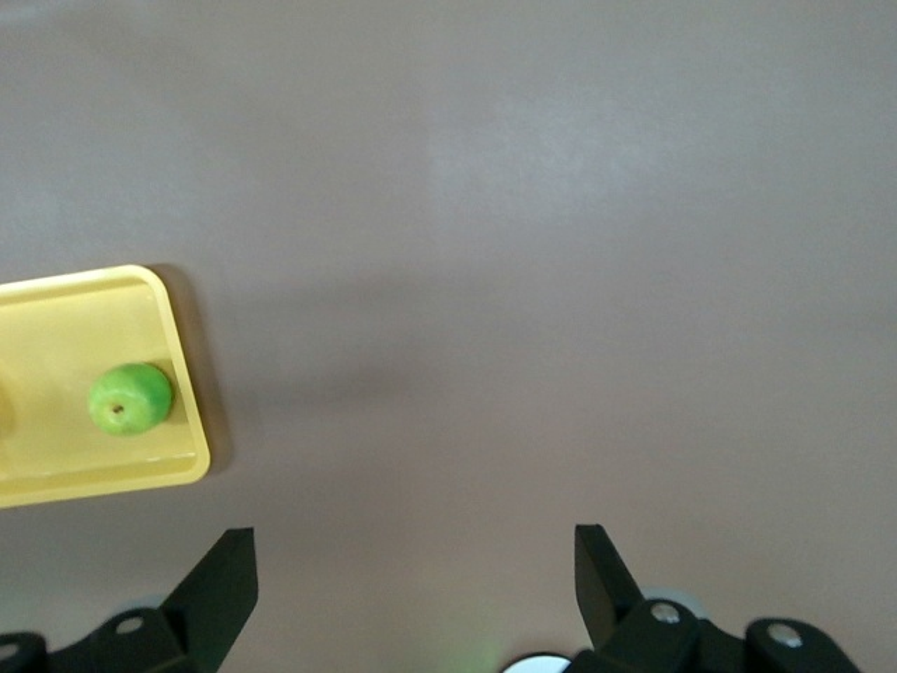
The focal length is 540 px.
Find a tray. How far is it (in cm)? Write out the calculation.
Location: (76, 325)
Edge pixels: (77, 273), (106, 493)
Span in pixels = √((106 − 77)² + (493 − 273)²) = 222 px
Actual span ≈ 26.6 cm
Distance = focal length × actual span ÷ span in pixels = 540 × 26.6 ÷ 222 = 64.7 cm
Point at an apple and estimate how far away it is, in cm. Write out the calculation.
Location: (132, 396)
Edge pixels: (131, 363), (131, 433)
Span in pixels = 433 − 363 = 70 px
Actual span ≈ 7.8 cm
Distance = focal length × actual span ÷ span in pixels = 540 × 7.8 ÷ 70 = 60.2 cm
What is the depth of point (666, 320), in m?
0.62
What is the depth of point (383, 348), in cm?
63.3
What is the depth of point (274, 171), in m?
0.59
